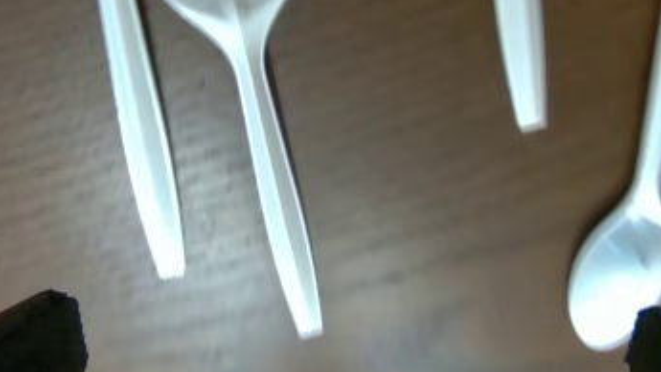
Say how much deeper pixel [271, 313] sits than pixel [209, 89].
approx. 4.0 cm

Say how much deeper pixel [200, 231] sits than pixel [98, 2].
approx. 3.6 cm

Estimate the distance from the camera to pixel [594, 71].
approx. 17.6 cm

How far into the scene is pixel [244, 45], counting from the camera?
approx. 15.9 cm

What's the camera depth reading for pixel [269, 148]?
approx. 17.5 cm

